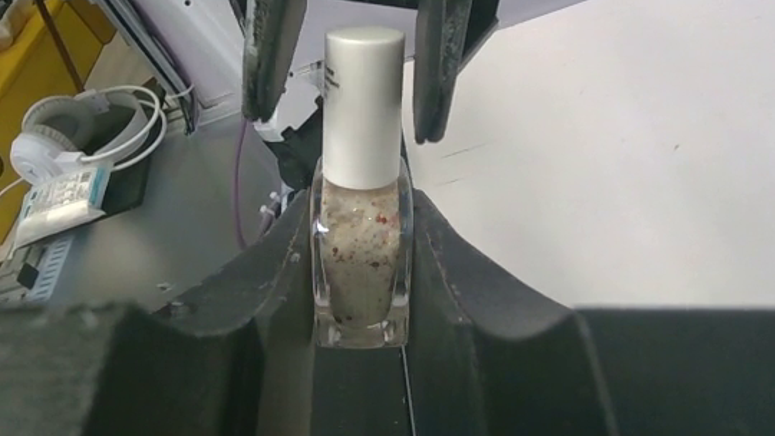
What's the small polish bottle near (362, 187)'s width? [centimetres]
2.0 cm
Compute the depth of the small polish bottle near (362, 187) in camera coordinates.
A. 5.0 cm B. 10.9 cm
B. 10.9 cm
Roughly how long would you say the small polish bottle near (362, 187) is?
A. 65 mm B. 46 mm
A. 65 mm
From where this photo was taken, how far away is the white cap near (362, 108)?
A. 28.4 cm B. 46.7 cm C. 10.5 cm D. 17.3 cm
C. 10.5 cm
